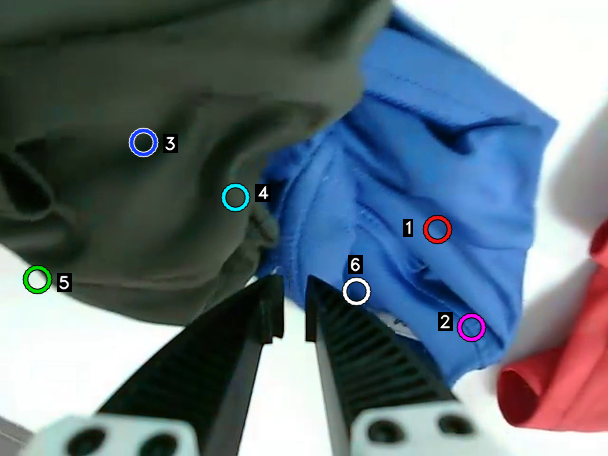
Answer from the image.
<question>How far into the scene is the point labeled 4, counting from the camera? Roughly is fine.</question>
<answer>12 centimeters</answer>
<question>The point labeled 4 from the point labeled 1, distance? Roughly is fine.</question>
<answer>7 centimeters</answer>
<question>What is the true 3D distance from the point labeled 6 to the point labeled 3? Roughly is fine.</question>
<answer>9 centimeters</answer>
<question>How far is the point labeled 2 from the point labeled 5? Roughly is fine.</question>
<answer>17 centimeters</answer>
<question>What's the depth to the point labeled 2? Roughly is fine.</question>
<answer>16 centimeters</answer>
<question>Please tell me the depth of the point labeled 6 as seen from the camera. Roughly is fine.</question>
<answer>16 centimeters</answer>
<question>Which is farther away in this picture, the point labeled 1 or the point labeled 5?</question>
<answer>the point labeled 5</answer>
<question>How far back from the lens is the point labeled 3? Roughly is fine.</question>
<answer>11 centimeters</answer>
